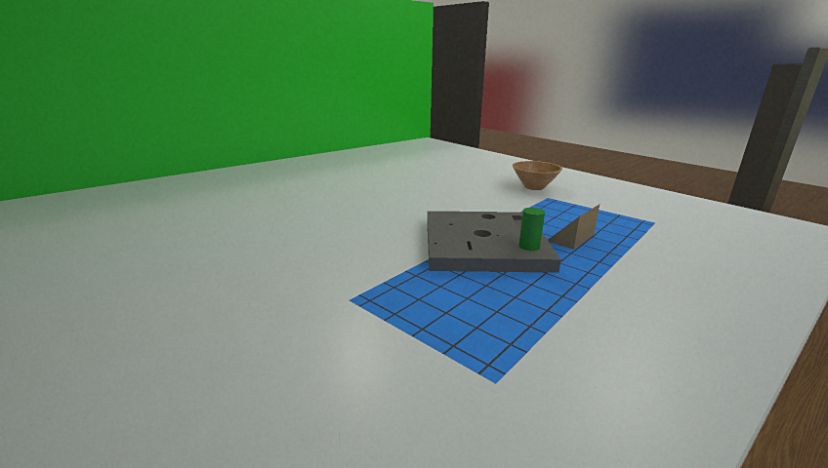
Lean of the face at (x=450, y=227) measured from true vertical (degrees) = 90
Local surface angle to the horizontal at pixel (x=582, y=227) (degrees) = 89
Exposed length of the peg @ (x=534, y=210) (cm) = 5.6
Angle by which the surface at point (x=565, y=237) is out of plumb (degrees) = 0
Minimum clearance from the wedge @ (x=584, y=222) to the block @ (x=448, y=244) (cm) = 1.2
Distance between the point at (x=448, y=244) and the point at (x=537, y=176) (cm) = 38.2
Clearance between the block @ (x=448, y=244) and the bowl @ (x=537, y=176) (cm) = 18.0
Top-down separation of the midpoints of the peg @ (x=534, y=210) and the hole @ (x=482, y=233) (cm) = 7.9
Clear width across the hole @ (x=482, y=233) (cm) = 2.8
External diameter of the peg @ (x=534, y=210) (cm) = 3.1
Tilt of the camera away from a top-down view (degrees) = 67
